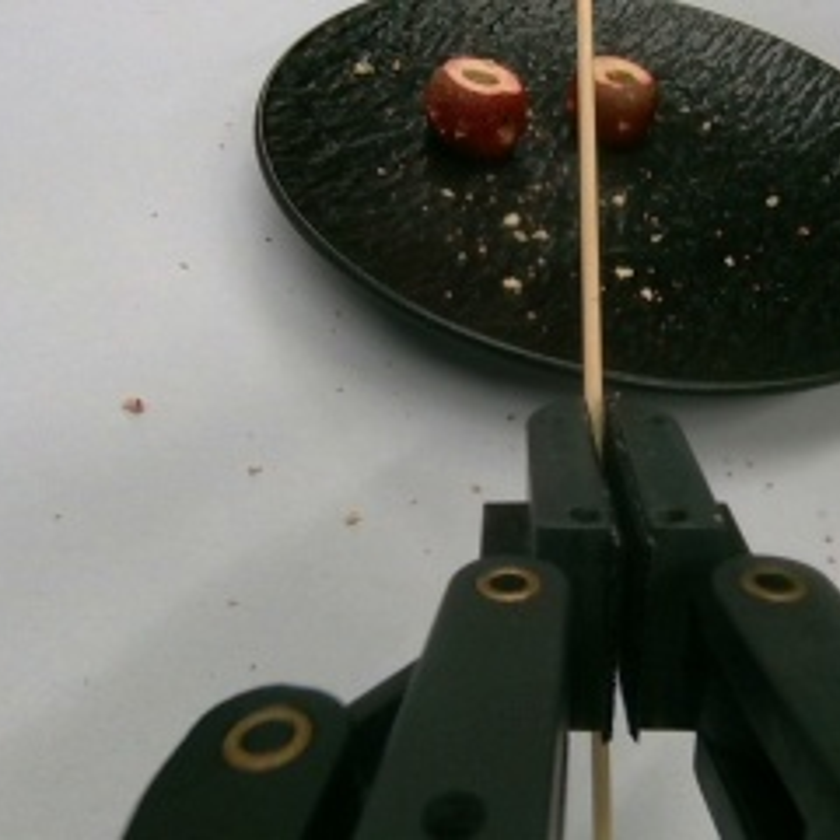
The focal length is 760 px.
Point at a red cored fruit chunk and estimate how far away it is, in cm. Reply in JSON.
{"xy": [474, 92], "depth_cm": 21.3}
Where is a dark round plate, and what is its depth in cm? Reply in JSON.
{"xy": [789, 232], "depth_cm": 22.4}
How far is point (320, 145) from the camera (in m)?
0.21
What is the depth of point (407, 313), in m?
0.16
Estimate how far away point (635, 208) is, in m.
0.23
